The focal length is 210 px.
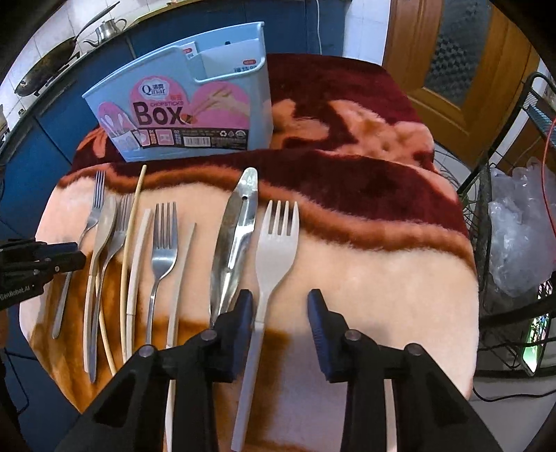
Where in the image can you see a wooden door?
(452,63)

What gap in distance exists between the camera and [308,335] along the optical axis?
0.114 meters

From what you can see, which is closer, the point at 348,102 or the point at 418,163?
the point at 418,163

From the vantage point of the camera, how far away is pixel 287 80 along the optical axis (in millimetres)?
238

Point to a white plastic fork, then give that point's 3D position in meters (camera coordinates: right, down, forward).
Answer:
(275, 243), at (-0.002, 0.002, 0.136)

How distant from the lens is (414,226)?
0.442 ft

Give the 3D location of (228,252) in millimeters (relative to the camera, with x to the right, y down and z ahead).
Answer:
(-32, 7, 136)

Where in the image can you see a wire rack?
(484, 217)

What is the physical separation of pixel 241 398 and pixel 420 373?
9.2 centimetres

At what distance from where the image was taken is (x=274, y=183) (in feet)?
0.516

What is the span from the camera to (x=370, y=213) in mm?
141

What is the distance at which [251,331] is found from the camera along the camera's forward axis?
11.2 centimetres

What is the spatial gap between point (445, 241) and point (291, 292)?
0.125m

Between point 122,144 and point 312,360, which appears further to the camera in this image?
point 122,144

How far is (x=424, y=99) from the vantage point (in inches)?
31.70

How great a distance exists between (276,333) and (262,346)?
1.1 centimetres

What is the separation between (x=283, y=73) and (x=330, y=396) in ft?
1.240

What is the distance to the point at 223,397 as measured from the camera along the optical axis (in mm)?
99

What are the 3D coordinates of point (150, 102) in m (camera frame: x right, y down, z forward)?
(-0.107, -0.116, 0.126)

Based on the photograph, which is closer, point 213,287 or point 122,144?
point 213,287
